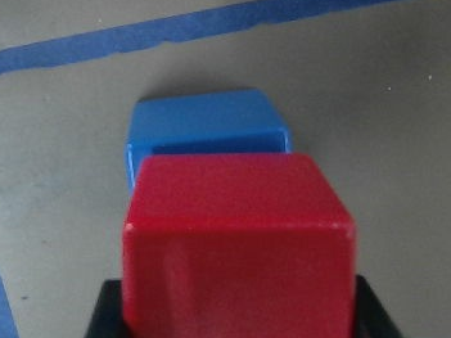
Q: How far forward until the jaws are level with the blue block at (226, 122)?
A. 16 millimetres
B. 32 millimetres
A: B. 32 millimetres
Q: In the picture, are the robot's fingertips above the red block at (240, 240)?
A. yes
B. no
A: B. no
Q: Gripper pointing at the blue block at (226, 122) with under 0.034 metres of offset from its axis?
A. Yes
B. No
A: B. No
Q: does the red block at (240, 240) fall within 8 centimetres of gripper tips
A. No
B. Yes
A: B. Yes
